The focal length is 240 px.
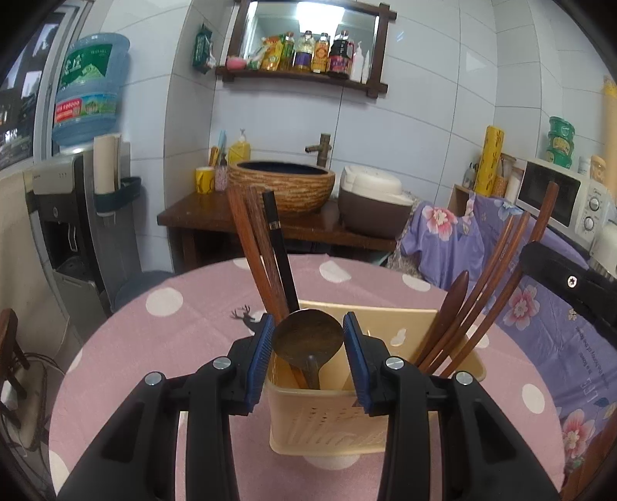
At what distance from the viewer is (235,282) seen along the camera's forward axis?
41.8 centimetres

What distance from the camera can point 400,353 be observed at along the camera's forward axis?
0.596ft

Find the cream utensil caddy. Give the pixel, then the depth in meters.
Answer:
(328,420), 0.121 meters

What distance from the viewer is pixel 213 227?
685 millimetres

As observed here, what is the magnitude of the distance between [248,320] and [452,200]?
1.23 metres

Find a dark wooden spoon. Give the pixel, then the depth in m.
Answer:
(307,337), 0.115 m

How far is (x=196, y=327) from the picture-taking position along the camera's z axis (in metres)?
0.31

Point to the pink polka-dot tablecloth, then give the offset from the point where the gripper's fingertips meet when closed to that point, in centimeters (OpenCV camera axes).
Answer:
(185, 328), offset (-18.1, 6.7, 17.0)

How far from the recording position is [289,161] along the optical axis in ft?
3.38

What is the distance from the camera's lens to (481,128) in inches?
35.53

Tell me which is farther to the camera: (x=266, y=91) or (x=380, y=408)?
(x=266, y=91)

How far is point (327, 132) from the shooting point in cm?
96.9

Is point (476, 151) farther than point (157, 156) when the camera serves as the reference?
Yes

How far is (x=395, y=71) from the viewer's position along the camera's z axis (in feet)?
2.64

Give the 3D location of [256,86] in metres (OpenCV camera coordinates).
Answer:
(-0.240, -0.783, 0.849)

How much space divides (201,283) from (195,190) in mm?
697

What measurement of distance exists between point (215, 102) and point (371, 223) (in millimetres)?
906

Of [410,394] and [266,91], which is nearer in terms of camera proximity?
[410,394]

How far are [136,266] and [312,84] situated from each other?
3.591ft

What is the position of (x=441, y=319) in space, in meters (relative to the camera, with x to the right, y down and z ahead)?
(0.103, 0.047, 0.159)
